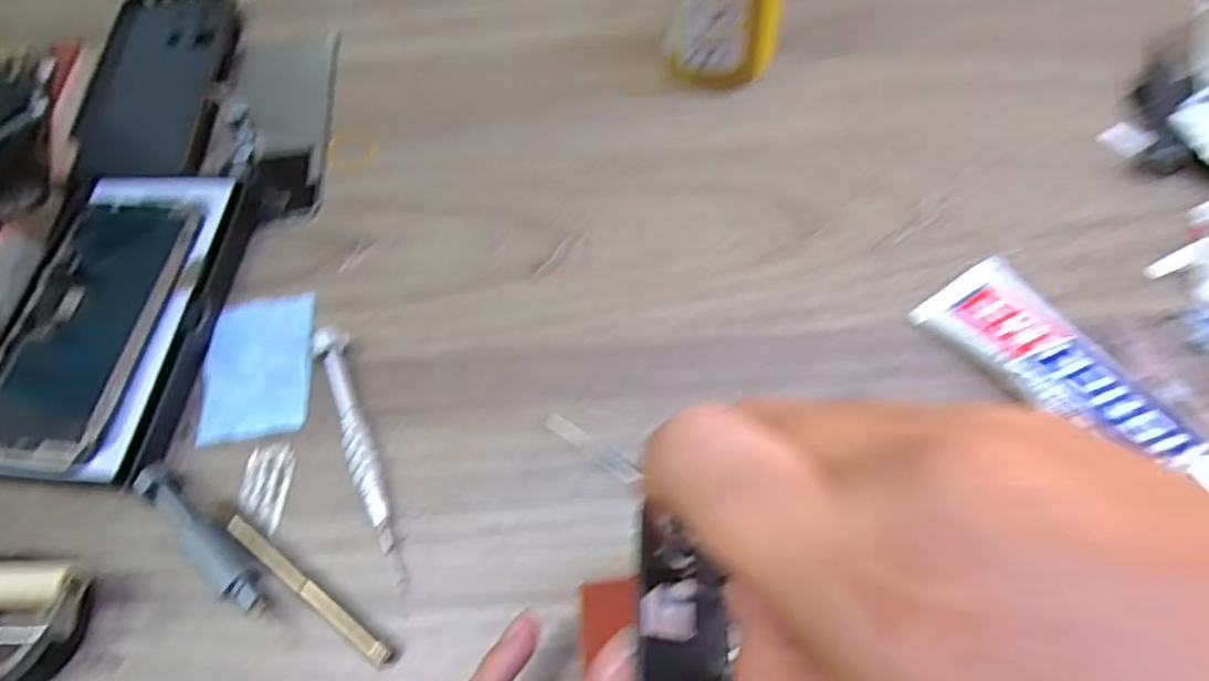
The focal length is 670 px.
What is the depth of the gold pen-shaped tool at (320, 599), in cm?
28.3
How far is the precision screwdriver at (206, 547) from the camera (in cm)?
29.4
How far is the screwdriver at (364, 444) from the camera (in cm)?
30.7
